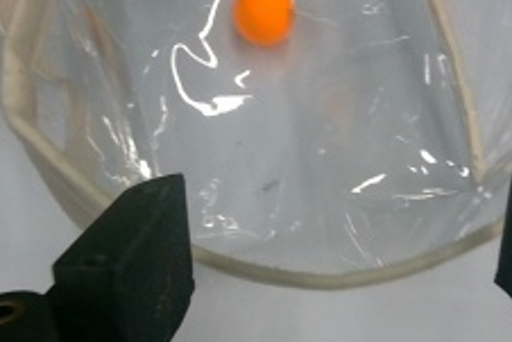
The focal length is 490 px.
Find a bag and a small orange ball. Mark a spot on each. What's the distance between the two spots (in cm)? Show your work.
Bag: at (451, 75), depth ~ 34.4 cm
Small orange ball: at (263, 1), depth ~ 32.3 cm
Difference across the image ~ 13.6 cm
Depth difference = 34.4 - 32.3 = 2.1 cm
Distance = sqrt(difference across the image**2 + depth difference**2) = sqrt(13.6**2 + 2.1**2) = 13.8 cm
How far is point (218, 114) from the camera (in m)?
0.337
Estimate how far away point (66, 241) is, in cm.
31.8
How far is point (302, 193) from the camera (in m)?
0.327
